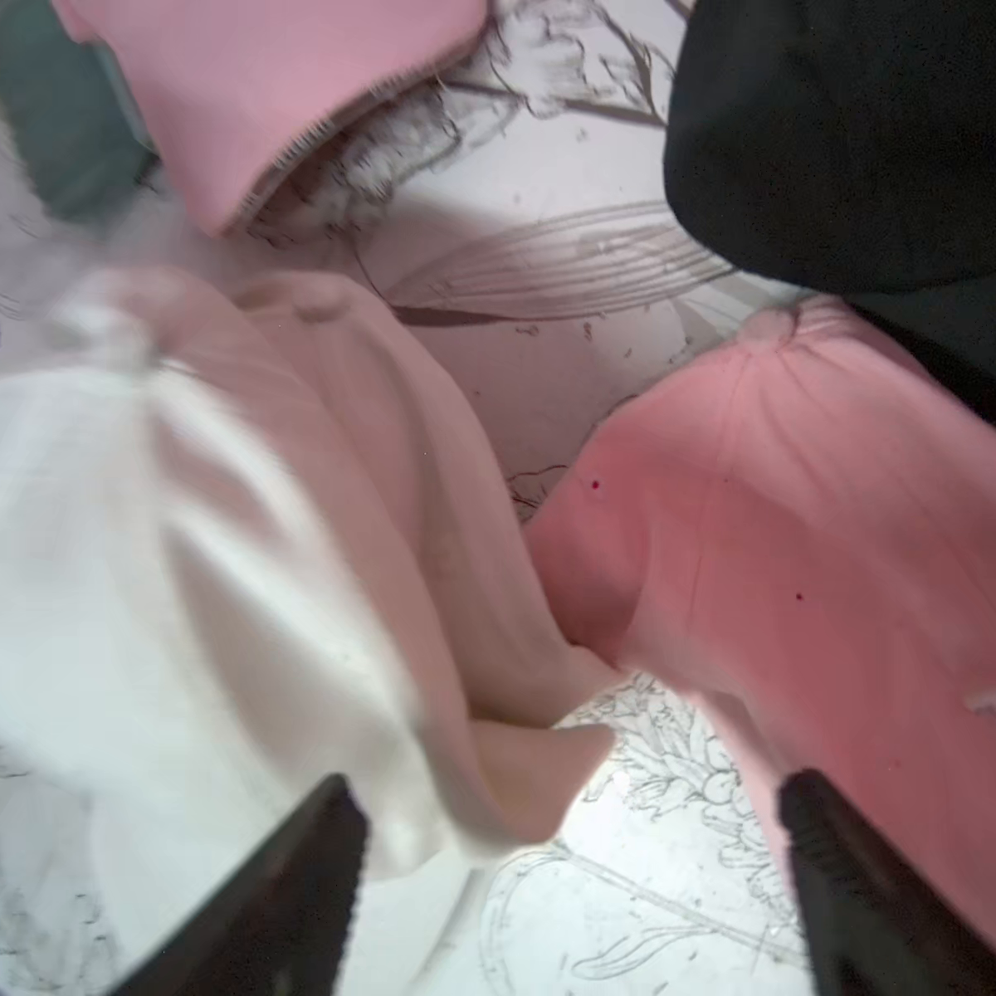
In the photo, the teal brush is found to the left of the gripper.
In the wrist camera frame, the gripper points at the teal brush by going up.
